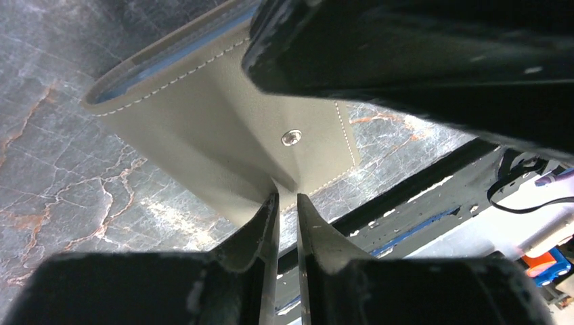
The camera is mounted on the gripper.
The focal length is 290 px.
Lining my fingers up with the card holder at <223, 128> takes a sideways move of 23 millimeters to the left.
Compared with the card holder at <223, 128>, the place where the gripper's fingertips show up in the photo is lower.
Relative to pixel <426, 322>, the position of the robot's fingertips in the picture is higher.
